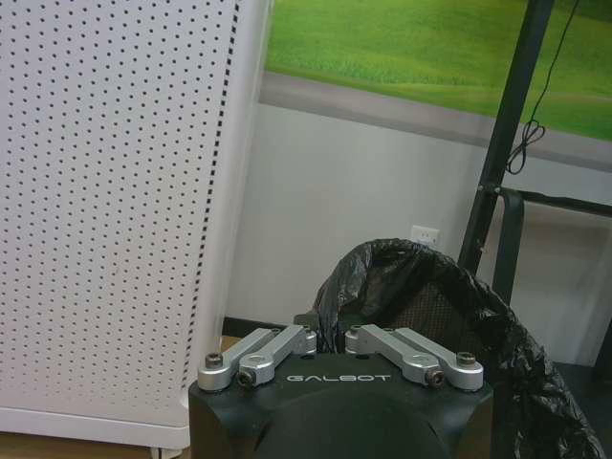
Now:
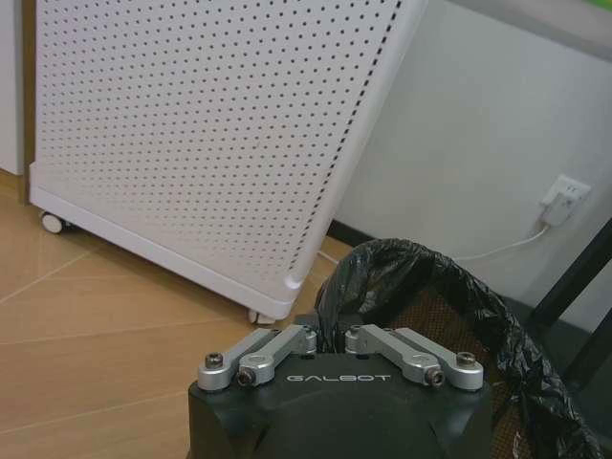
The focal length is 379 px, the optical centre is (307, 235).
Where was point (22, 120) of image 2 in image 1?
out of view
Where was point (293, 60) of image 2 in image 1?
[136, 184]
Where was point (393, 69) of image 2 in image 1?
[234, 174]
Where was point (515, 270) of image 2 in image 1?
hidden
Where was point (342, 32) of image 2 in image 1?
[178, 152]
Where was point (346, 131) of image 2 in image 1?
[204, 237]
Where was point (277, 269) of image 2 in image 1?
[169, 392]
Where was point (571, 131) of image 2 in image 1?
[408, 189]
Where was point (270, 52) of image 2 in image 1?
[110, 180]
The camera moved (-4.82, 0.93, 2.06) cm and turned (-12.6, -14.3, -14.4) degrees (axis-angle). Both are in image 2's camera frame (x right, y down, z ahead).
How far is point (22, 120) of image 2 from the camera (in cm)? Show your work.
In image 1: out of view, so can't triangulate
Depth by eye: about 70.2 cm
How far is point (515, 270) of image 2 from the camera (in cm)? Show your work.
In image 1: hidden, so can't triangulate
Depth by eye: about 106.5 cm
